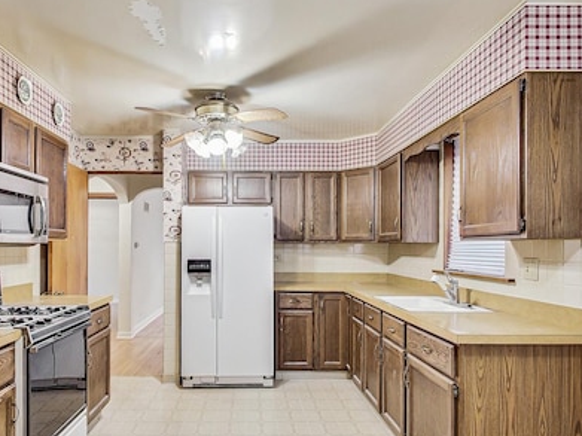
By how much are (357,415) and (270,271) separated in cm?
136

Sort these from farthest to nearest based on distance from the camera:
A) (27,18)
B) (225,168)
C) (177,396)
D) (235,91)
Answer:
(225,168) → (177,396) → (235,91) → (27,18)

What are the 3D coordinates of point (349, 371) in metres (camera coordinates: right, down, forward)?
(0.52, 1.43, 4.40)

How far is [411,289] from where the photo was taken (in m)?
4.35

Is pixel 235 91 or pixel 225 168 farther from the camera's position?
pixel 225 168

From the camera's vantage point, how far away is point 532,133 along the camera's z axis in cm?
228

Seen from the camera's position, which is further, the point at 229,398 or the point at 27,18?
the point at 229,398

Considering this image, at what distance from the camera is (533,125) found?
2.28 metres

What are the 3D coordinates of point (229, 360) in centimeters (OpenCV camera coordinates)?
(-55, 127, 408)

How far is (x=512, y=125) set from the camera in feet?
7.68

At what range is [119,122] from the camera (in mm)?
3999

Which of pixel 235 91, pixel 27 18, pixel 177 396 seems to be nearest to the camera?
pixel 27 18

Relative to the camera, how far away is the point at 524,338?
2.23m

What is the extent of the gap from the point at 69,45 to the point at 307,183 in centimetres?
274

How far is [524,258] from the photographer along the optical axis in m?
2.75

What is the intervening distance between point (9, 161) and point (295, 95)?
1.92 metres

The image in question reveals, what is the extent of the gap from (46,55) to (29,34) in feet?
0.86

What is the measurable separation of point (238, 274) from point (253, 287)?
0.18 metres

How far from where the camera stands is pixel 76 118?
3831mm

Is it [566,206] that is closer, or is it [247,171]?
[566,206]

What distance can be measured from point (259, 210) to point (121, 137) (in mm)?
1594

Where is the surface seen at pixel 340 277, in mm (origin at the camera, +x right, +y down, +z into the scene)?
(489, 627, 4983)

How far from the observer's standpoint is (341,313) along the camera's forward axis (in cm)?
443
